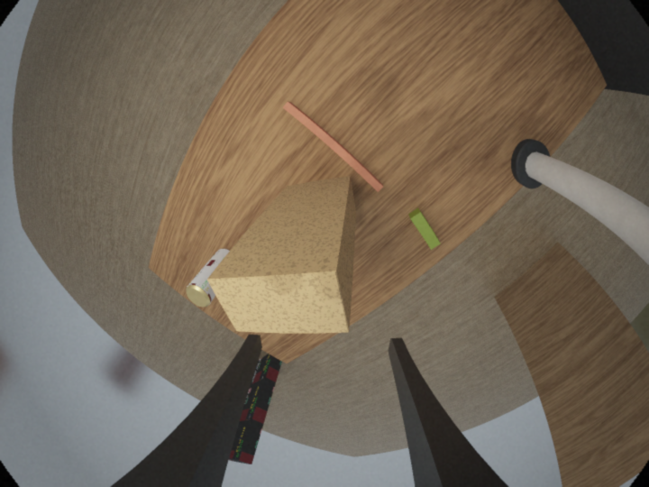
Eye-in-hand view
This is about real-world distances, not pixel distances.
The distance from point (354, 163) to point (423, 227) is 158 millimetres.
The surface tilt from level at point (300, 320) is 0 deg.
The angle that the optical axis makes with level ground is 59 deg.
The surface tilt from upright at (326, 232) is 0 deg.
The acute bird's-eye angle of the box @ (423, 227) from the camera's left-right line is 49 deg.
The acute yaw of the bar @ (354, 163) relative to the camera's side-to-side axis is 41 deg.
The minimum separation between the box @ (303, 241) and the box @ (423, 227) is 92 millimetres.
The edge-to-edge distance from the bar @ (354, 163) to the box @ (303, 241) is 15 millimetres.
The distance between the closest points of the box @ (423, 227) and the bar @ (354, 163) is 71 millimetres.
